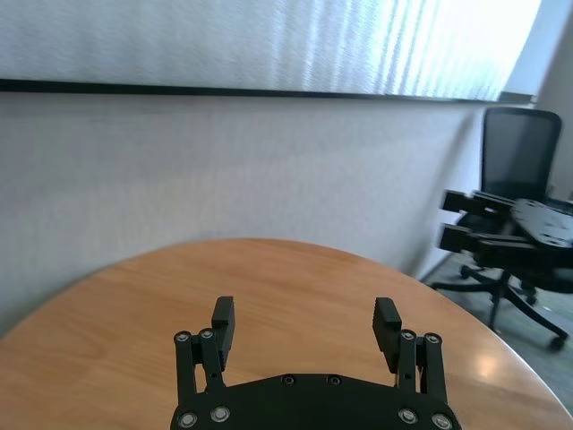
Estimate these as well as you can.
How far is it from the black office chair at (519, 179) over to pixel (423, 195)? (in inches) -> Approx. 21.0 in.
So how far away from us is the black office chair at (519, 179) in this picture? (in inches) -> Approx. 63.4 in.
What is the distance between the camera and pixel (461, 276)? (in inches) -> Approx. 82.8 in.
which one is more distant pixel (390, 221) or pixel (172, 66) -> Pixel (390, 221).
How far from the camera would you say pixel (178, 199) is? (in inches) -> Approx. 21.9 in.
How far is it from pixel (178, 199) over to pixel (390, 221)? (in inches) -> Approx. 36.7 in.
Estimate the distance from the camera to pixel (348, 262). (in inches) -> Approx. 23.4 in.
Please tell me whether pixel (423, 195) or pixel (365, 180) is farther from the camera. -> Pixel (423, 195).
